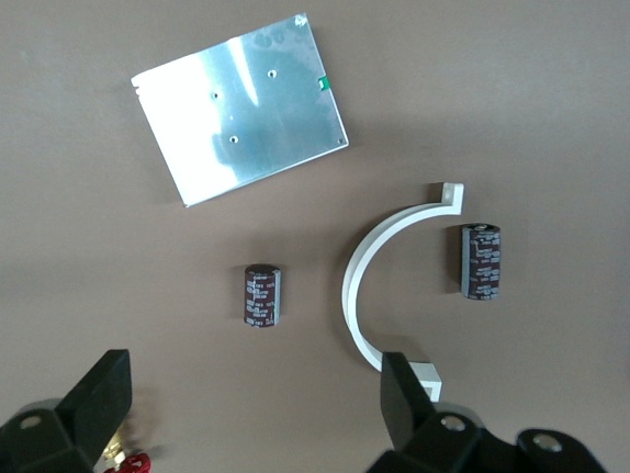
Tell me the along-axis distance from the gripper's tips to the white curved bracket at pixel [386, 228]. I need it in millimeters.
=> 190 millimeters from the fingertips.
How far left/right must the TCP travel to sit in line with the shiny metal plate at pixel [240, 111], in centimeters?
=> About 2.0 centimeters left, I think.
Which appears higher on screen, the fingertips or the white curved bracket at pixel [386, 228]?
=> In the camera image, the white curved bracket at pixel [386, 228] appears higher than the fingertips.
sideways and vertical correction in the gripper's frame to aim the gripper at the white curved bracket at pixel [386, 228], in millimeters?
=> Shift 96 millimeters right and 34 millimeters up.
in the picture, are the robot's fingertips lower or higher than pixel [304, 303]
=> In the picture, the robot's fingertips appear lower than pixel [304, 303].
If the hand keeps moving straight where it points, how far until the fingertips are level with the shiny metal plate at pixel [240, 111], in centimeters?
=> About 15.1 centimeters.
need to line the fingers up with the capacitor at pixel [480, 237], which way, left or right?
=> Right for the capacitor at pixel [480, 237].
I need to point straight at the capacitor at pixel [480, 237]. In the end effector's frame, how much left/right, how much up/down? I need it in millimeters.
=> The gripper should go 174 millimeters right and 26 millimeters up.
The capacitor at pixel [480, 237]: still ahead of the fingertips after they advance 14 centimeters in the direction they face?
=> yes
